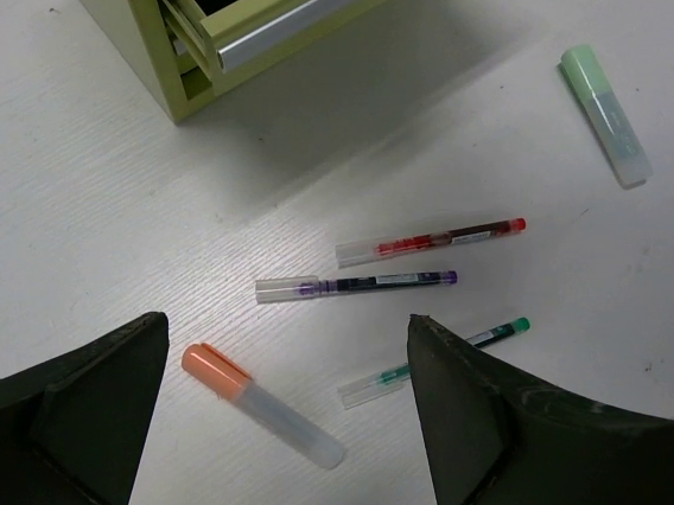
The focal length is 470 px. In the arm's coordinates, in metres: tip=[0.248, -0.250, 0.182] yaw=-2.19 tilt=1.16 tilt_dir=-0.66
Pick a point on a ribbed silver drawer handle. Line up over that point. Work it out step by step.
Ribbed silver drawer handle: pixel (241, 51)
Going straight down, the gripper lands at: (274, 366)
Offset right in the picture ~ -0.021 m
Offset up in the picture ~ 0.134 m
Picture right, in the arm's axes = (cos(yaw), sin(yaw)) = (cos(-2.19), sin(-2.19)) = (-0.580, -0.814)
Picture up, in the arm's axes = (-sin(yaw), cos(yaw)) = (0.814, -0.580)
Move = offset right * picture right + offset up * picture up = -0.021 * (-0.580, -0.814) + 0.134 * (0.814, -0.580) = (0.121, -0.061) m
Target = tip + move = (0.248, -0.250) + (0.121, -0.061) = (0.369, -0.311) m
Distance to move = sqrt(0.121**2 + (-0.061)**2) = 0.136 m
Already lined up (within 0.02 m)? 0.136 >= 0.02, so no
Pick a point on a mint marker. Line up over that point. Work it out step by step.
Mint marker: pixel (580, 66)
Going straight down, the gripper lands at: (274, 366)
Offset right in the picture ~ 0.237 m
Offset up in the picture ~ 0.231 m
Picture right, in the arm's axes = (cos(yaw), sin(yaw)) = (cos(-2.19), sin(-2.19)) = (-0.580, -0.814)
Picture up, in the arm's axes = (-sin(yaw), cos(yaw)) = (0.814, -0.580)
Move = offset right * picture right + offset up * picture up = 0.237 * (-0.580, -0.814) + 0.231 * (0.814, -0.580) = (0.051, -0.327) m
Target = tip + move = (0.248, -0.250) + (0.051, -0.327) = (0.299, -0.577) m
Distance to move = sqrt(0.051**2 + (-0.327)**2) = 0.331 m
Already lined up (within 0.02 m)? 0.331 >= 0.02, so no
